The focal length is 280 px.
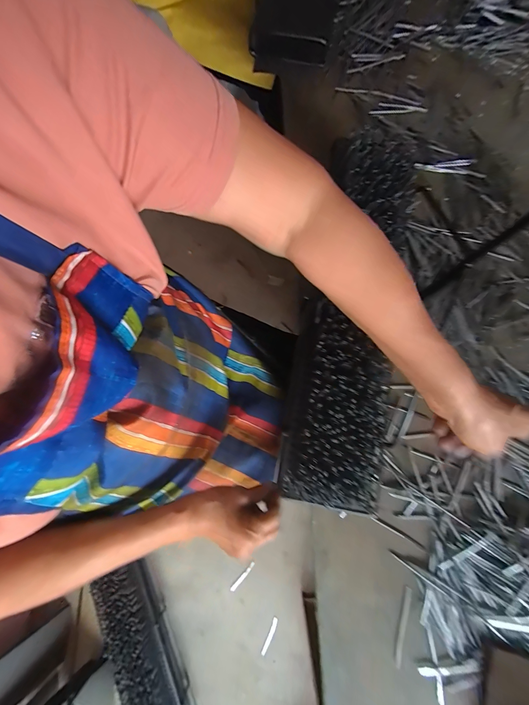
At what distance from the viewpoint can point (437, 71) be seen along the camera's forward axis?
0.639 metres

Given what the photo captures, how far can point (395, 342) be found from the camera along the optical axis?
26.1 centimetres

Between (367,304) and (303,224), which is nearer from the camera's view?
(303,224)

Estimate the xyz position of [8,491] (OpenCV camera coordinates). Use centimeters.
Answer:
(-17.6, 9.6, 19.4)

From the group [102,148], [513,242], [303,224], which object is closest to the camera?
[102,148]

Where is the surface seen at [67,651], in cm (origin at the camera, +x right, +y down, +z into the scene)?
(-55.5, 84.2, 79.9)

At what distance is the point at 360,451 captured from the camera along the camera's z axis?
379mm

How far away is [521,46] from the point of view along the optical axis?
0.652 m

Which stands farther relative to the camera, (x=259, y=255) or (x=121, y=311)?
(x=259, y=255)

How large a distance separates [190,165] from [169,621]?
1172 mm

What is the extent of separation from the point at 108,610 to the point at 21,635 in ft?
0.763

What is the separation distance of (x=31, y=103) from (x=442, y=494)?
63.7 cm

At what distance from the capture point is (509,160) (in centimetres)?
62.5

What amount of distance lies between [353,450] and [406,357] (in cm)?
17.3

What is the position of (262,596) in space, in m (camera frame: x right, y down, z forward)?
(-0.007, 0.771, 0.895)

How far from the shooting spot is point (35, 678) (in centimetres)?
75.8

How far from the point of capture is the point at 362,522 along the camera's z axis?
469mm

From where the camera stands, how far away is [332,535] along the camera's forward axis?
0.465 metres

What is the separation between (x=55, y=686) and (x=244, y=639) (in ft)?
1.750

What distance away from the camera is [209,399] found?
0.423 metres

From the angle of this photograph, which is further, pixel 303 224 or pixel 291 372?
pixel 291 372

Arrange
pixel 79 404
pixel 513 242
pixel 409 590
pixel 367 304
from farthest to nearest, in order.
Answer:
1. pixel 513 242
2. pixel 409 590
3. pixel 367 304
4. pixel 79 404

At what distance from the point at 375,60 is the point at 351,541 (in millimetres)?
977
